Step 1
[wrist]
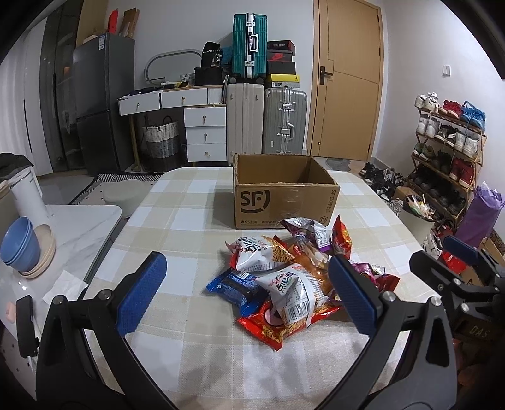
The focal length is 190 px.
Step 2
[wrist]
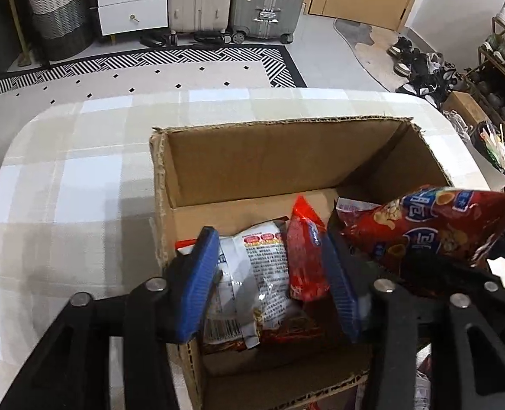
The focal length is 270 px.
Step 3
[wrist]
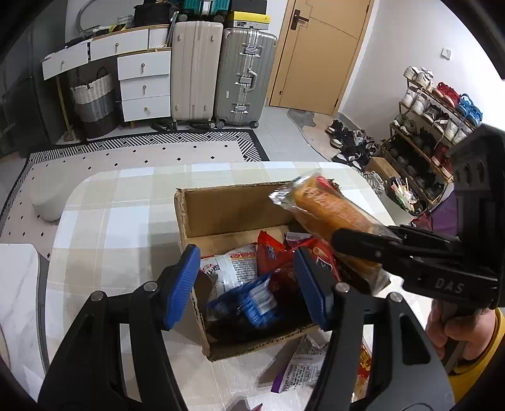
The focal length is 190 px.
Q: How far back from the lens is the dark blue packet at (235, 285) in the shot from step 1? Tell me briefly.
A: Roughly 27.8 centimetres from the viewpoint.
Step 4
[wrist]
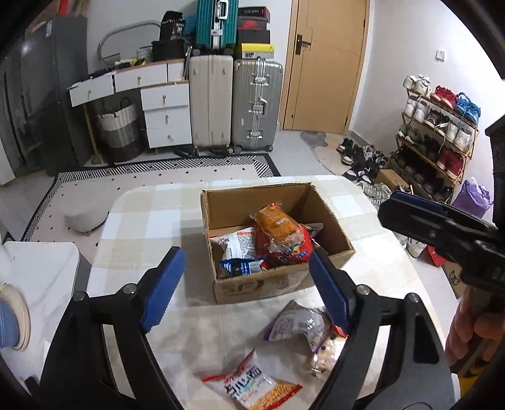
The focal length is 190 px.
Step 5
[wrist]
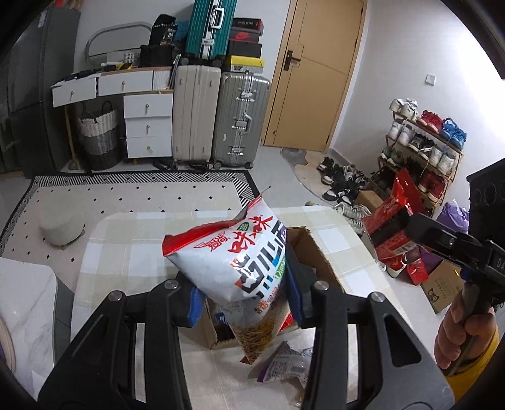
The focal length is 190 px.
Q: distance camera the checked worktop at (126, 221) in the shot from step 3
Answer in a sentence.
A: Its depth is about 29.7 centimetres.
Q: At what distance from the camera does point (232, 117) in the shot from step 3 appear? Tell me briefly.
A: Roughly 171.2 centimetres.
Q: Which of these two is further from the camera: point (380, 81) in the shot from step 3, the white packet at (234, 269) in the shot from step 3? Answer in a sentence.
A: Point (380, 81) in the shot from step 3 is the more distant one.
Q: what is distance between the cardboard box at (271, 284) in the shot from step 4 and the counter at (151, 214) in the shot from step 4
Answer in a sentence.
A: My estimate is 36.0 centimetres.
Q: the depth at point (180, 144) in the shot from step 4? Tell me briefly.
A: 183.6 centimetres, roughly.
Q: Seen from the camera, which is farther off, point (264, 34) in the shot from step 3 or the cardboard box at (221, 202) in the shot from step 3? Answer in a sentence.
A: I'd go with point (264, 34) in the shot from step 3.
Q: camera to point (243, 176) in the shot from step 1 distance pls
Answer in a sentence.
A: I'd estimate 57.8 centimetres.
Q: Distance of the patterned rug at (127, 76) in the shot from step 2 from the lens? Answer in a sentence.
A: Its depth is about 119.6 centimetres.
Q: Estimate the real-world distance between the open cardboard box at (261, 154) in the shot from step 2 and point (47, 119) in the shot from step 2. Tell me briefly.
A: Straight line: 31.8 centimetres.
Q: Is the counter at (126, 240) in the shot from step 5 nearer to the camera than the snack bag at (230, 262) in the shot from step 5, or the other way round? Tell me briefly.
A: The snack bag, I think.
